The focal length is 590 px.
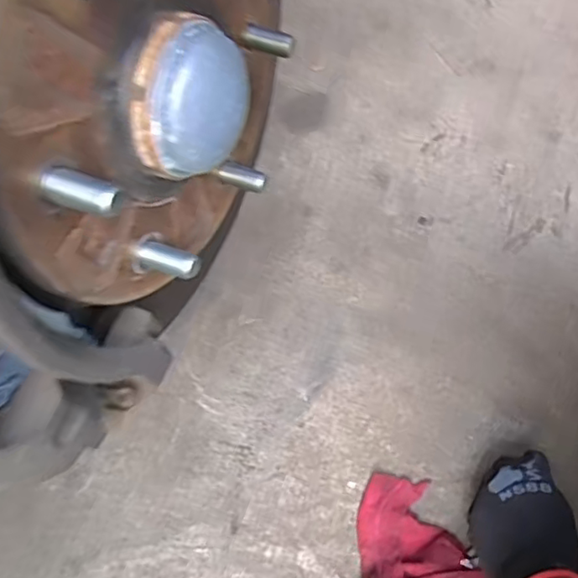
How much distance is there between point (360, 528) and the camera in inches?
21.78

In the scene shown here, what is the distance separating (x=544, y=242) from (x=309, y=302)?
0.936 feet

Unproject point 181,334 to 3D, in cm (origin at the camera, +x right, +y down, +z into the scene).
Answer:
(-11.0, 4.8, 65.6)

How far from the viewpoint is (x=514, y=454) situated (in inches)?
22.21

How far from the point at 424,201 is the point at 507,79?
0.750 ft

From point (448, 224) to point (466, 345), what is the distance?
0.505 feet

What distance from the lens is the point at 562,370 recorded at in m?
0.589

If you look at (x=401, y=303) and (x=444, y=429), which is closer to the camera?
(x=444, y=429)

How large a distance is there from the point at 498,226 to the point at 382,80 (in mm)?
266

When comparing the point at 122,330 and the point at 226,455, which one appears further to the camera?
the point at 226,455

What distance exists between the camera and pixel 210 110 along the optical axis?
0.240 metres

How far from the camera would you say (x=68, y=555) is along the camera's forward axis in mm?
579

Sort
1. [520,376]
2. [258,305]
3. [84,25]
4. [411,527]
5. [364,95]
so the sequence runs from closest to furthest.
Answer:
1. [84,25]
2. [411,527]
3. [520,376]
4. [258,305]
5. [364,95]

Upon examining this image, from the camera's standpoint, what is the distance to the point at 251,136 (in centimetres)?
33.9

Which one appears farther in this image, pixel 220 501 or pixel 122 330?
pixel 220 501

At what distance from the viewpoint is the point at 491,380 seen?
0.600 meters

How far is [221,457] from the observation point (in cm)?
60.1

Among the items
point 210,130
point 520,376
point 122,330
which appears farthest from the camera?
point 520,376

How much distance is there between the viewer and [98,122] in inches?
8.82

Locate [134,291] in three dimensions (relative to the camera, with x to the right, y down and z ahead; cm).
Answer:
(-6.7, 0.1, 27.7)

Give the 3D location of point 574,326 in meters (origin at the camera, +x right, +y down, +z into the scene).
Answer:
(0.317, 0.042, 0.611)

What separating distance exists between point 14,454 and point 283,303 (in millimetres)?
459

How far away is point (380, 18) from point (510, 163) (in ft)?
0.973
